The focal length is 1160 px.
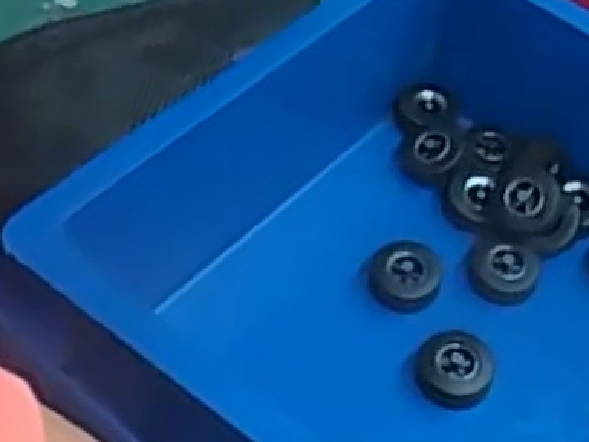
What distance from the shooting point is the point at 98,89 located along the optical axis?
602 millimetres

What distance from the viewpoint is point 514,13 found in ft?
2.11

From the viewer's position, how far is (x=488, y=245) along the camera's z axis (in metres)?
0.64

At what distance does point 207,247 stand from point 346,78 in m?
0.14

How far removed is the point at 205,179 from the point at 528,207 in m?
0.19

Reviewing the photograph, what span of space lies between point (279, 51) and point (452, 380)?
18.5 cm

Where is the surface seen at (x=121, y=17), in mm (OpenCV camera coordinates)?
(-91, -107, 618)

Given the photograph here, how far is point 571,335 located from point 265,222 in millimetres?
182

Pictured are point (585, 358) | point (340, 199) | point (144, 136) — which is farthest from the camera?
point (340, 199)

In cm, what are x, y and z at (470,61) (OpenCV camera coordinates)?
(10.4, -9.4, 67.9)

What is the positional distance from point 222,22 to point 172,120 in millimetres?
105

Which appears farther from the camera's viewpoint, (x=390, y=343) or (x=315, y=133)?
(x=315, y=133)

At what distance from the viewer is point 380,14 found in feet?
2.23

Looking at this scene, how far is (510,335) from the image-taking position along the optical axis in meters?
0.61

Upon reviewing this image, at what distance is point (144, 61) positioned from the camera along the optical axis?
60.4 centimetres

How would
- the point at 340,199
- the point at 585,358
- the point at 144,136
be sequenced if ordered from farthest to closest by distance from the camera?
the point at 340,199, the point at 585,358, the point at 144,136

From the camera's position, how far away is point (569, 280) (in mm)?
633

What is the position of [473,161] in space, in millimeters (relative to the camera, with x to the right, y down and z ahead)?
(105, -34, 674)

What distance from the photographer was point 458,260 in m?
0.64

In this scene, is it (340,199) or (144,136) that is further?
(340,199)

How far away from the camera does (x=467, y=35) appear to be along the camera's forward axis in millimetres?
668

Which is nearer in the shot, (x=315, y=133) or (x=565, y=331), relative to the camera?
(x=565, y=331)

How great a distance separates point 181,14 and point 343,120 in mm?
126
